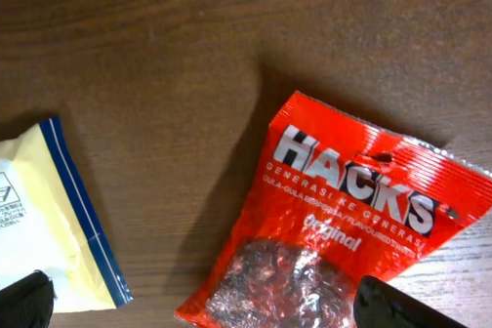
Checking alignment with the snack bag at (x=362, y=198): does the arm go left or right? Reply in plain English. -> Relative to the gripper, the snack bag at (x=362, y=198) is on the right.
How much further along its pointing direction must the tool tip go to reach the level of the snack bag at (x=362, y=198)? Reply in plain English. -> The forward offset of the snack bag at (x=362, y=198) from the gripper's fingertips along the gripper's axis is 66 millimeters.
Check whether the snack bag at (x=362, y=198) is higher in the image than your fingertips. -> Yes.
